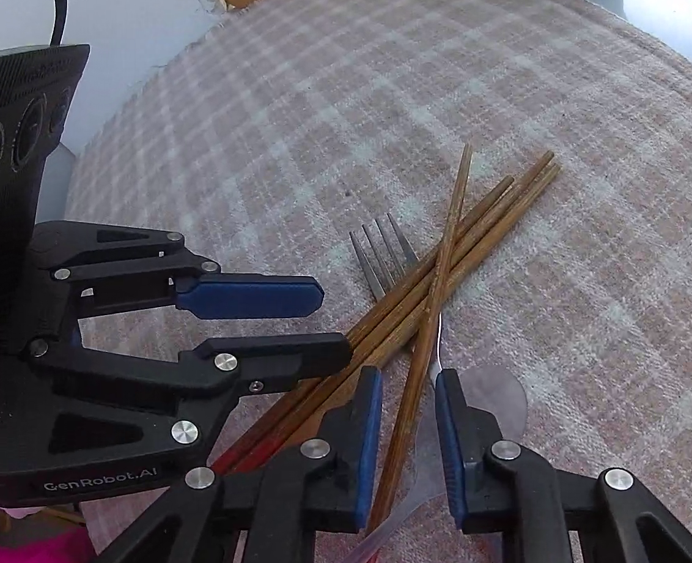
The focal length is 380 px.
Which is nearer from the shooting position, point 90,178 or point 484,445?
point 484,445

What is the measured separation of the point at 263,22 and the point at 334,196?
29.7 cm

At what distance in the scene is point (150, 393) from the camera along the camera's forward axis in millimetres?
89

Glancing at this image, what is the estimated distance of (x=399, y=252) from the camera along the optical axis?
0.542 ft

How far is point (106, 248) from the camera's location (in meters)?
0.130

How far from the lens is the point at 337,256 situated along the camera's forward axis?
17.8 cm

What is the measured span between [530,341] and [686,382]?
0.069 meters

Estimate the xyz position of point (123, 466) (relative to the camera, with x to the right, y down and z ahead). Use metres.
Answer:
(-0.055, 0.043, 0.070)

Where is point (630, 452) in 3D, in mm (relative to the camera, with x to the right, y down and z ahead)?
(100, 64, 97)

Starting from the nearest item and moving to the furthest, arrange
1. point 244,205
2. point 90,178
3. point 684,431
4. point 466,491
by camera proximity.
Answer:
point 466,491, point 684,431, point 244,205, point 90,178

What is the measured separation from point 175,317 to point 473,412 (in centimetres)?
17.9

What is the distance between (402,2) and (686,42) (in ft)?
0.774

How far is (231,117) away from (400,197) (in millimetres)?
174

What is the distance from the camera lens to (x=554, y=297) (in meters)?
0.131

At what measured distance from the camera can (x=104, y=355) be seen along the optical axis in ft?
0.291

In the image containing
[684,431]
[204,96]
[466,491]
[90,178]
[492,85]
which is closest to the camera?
[466,491]

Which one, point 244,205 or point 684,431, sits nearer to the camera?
point 684,431

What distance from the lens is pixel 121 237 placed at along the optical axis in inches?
5.61

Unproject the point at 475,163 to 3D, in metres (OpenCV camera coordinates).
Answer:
(0.061, -0.057, 0.167)

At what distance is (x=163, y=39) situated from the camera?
393mm

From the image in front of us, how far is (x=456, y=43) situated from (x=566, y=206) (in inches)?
5.77

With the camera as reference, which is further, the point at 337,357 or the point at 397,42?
the point at 397,42

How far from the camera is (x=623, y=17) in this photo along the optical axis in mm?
171
